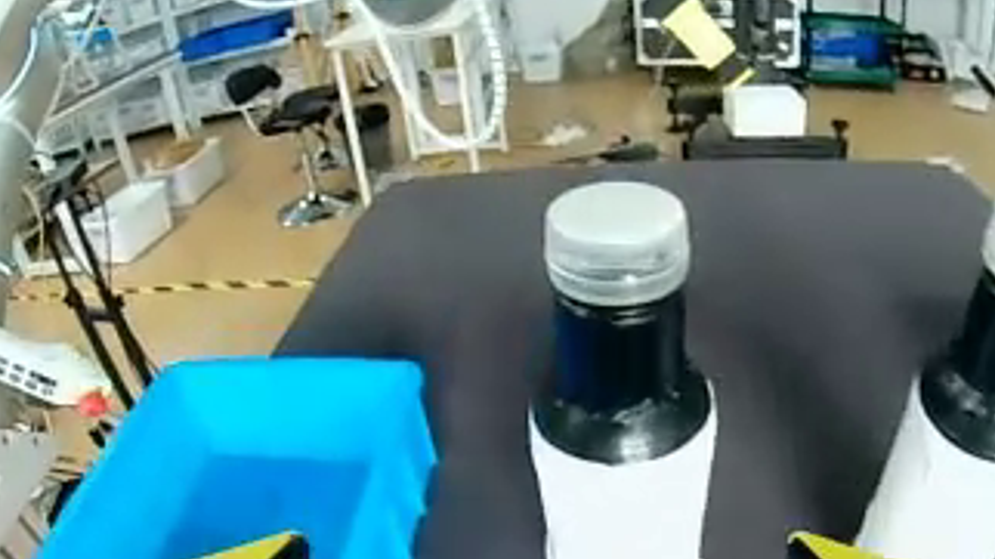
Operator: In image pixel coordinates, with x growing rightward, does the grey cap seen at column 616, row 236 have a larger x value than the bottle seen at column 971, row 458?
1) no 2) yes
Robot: 1
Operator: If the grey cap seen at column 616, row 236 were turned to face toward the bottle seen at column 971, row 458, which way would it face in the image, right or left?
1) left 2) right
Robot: 2
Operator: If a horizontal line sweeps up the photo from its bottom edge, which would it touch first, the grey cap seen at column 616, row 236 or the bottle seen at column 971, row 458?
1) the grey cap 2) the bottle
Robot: 2
